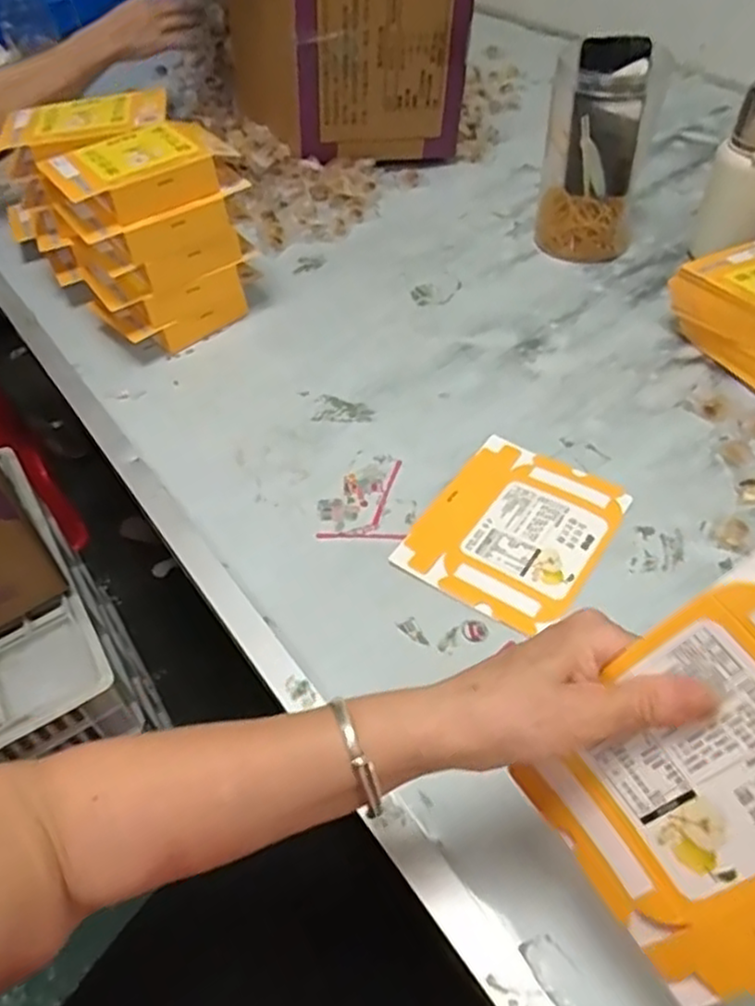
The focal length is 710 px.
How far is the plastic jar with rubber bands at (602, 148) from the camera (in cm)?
79.9
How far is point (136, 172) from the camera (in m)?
0.669
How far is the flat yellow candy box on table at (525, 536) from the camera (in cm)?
58.5
